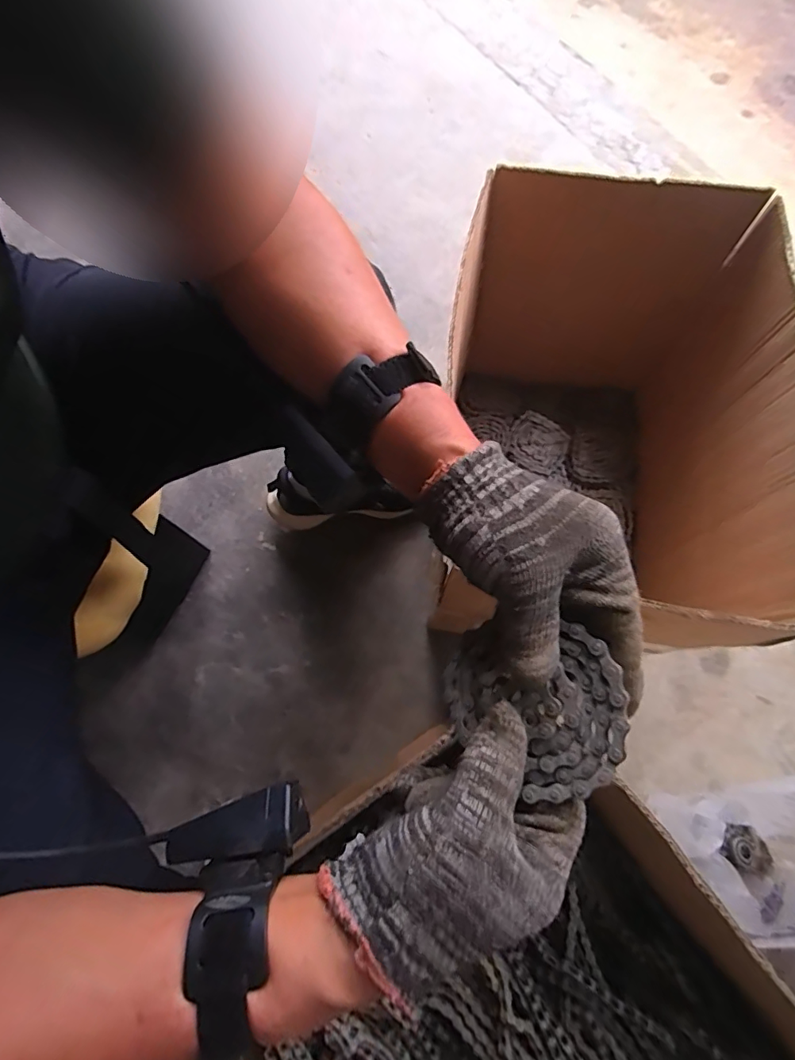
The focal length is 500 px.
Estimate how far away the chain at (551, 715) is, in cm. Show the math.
Endpoints: (444, 698), (628, 698)
Actual span ~ 9.7 cm
Span in the image = 628 - 444 = 184 px
Depth = focal length * actual span / span in the image = 500 * 9.7 / 184 = 26.4 cm
